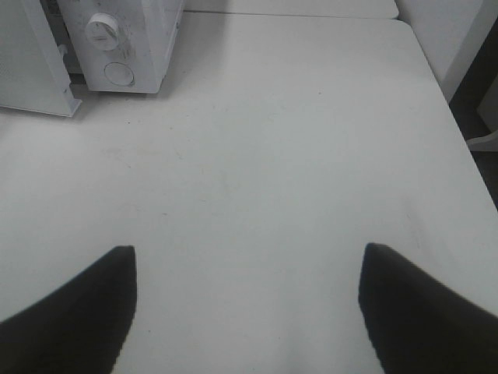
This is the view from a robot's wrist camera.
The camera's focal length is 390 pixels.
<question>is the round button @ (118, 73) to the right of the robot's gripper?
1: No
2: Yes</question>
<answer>1</answer>
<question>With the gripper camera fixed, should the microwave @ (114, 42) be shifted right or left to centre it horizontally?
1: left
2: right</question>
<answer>2</answer>
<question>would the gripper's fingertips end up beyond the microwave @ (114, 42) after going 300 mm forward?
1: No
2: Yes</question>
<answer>1</answer>
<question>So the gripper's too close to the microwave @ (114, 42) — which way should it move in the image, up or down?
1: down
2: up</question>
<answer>1</answer>
